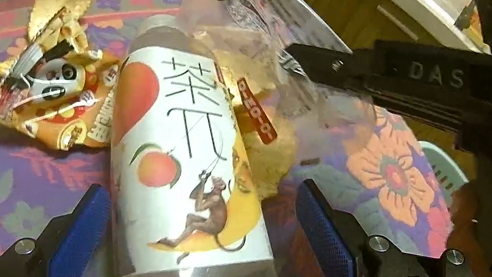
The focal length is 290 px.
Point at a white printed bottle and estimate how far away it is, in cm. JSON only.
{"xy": [190, 234], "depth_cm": 9.0}
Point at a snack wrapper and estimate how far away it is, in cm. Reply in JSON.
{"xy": [53, 95], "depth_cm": 16.4}
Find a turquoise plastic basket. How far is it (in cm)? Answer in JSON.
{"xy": [450, 176], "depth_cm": 39.5}
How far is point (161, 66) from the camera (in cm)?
14.2
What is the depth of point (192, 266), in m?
0.084
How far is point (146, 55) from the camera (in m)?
0.148
